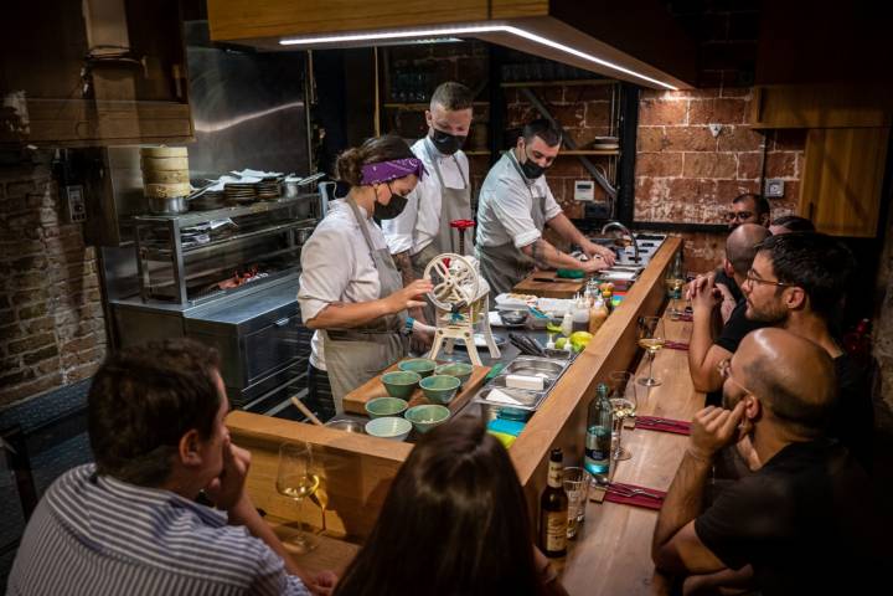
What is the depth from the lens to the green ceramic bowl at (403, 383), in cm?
251.0
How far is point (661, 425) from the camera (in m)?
2.748
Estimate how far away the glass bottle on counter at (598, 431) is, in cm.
234.8
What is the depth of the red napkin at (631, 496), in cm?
223.8
